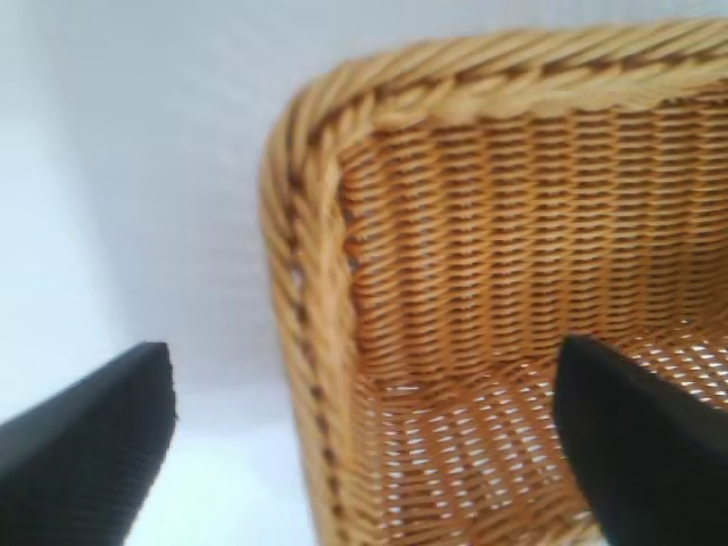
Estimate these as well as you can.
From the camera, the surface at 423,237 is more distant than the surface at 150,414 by 13.6 cm.
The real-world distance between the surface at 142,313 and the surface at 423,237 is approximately 11.6 cm.
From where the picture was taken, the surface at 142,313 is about 23.4 cm away.
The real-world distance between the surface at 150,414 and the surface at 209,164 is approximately 13.3 cm.
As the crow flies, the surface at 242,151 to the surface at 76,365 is 10.8 cm.
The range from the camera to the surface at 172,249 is 22.7 cm.
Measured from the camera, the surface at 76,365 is 23.5 cm away.
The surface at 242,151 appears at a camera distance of 22.0 cm.
